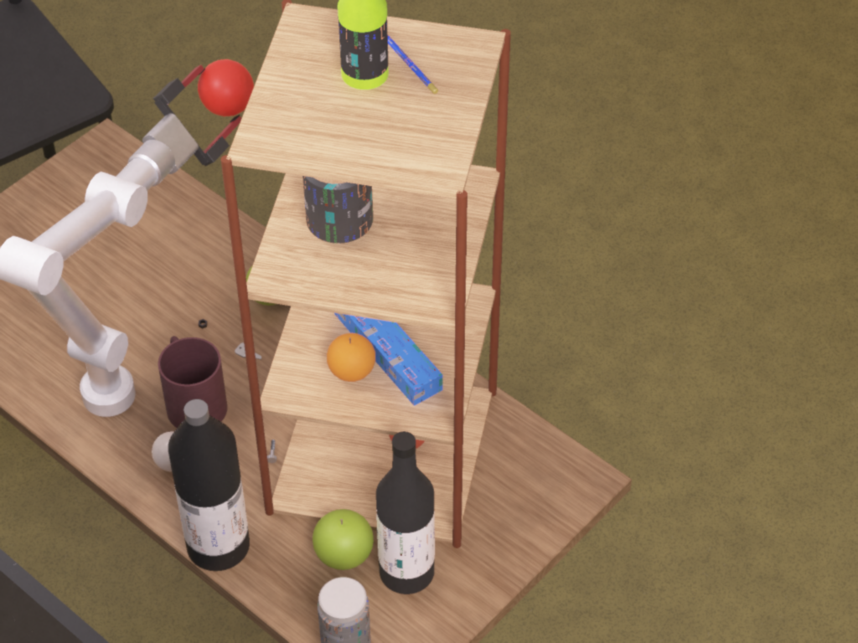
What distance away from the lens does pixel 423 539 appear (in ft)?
8.090

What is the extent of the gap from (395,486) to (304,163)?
497mm

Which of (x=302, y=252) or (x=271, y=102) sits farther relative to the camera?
(x=302, y=252)

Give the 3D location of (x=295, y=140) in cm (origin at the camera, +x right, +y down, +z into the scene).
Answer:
(-15.0, -20.4, 212.0)

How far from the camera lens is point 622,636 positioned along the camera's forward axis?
349.5 centimetres

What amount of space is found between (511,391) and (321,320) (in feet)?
4.446

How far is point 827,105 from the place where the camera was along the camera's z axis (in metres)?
4.399

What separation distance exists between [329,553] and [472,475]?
0.843 feet

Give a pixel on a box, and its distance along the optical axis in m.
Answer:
(398,357), 2.467 m

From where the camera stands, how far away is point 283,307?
2881mm

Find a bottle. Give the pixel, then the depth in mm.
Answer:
(209, 490), 2431 mm

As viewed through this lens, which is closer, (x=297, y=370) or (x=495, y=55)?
(x=495, y=55)

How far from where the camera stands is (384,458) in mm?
2690

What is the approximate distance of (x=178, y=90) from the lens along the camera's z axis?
2703mm

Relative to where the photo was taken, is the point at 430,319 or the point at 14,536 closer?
the point at 430,319

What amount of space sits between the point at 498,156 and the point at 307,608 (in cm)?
66.5

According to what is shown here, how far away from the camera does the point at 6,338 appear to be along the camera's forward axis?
9.332 feet

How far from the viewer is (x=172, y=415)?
8.917ft

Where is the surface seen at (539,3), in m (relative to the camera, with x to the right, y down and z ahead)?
(0.271, -0.782, 4.631)
